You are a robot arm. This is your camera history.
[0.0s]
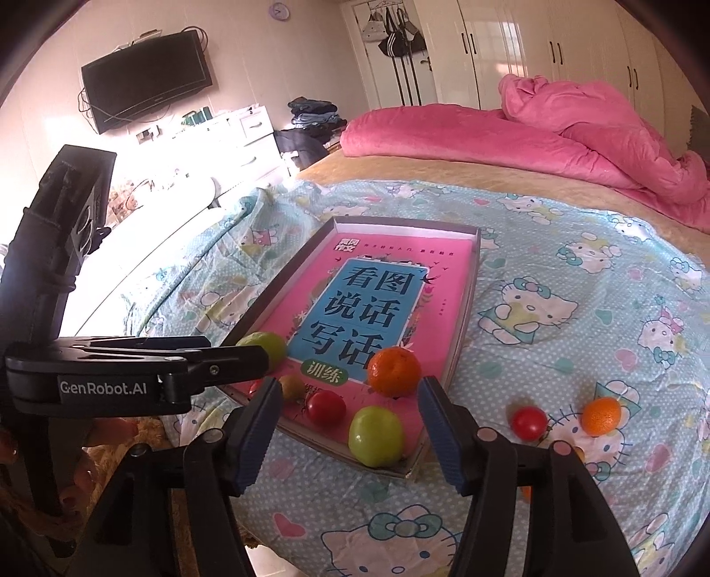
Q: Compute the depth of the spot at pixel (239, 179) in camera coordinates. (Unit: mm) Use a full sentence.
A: Measured from the camera, the spot at pixel (239, 179) is 1248 millimetres away.
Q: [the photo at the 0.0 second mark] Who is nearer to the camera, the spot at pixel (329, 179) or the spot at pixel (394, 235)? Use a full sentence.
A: Of the spot at pixel (329, 179) and the spot at pixel (394, 235), the camera is closer to the spot at pixel (394, 235).
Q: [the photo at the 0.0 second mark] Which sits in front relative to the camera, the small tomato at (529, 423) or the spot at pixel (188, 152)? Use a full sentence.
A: For the small tomato at (529, 423) versus the spot at pixel (188, 152), closer to the camera is the small tomato at (529, 423).
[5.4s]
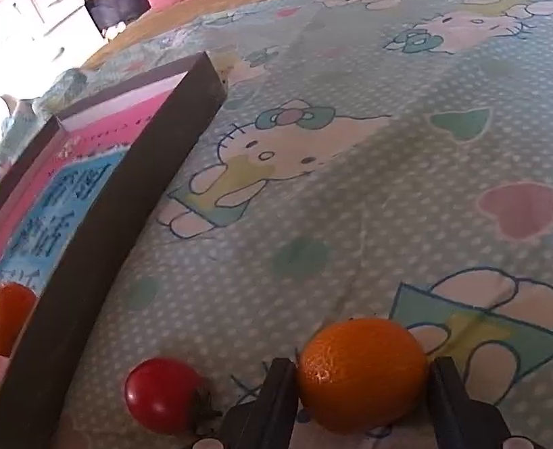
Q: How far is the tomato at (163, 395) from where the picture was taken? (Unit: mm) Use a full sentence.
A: The depth of the tomato at (163, 395) is 132 millimetres.
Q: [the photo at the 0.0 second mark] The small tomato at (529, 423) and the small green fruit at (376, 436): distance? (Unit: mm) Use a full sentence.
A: distance from the small tomato at (529, 423) to the small green fruit at (376, 436) is roughly 120 millimetres
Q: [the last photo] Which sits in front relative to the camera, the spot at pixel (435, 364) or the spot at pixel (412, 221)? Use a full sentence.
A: Between the spot at pixel (435, 364) and the spot at pixel (412, 221), the lens is nearest to the spot at pixel (435, 364).
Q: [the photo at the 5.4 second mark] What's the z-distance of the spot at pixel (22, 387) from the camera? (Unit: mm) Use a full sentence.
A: Along the camera's viewing axis, the spot at pixel (22, 387) is 158 millimetres out.
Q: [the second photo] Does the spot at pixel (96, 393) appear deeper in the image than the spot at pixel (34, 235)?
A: no
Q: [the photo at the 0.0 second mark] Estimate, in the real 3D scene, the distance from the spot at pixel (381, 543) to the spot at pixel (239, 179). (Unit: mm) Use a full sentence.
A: The 3D distance between the spot at pixel (381, 543) and the spot at pixel (239, 179) comes to 1537 millimetres.
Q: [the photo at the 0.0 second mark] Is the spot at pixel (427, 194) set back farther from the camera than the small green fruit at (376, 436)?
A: yes
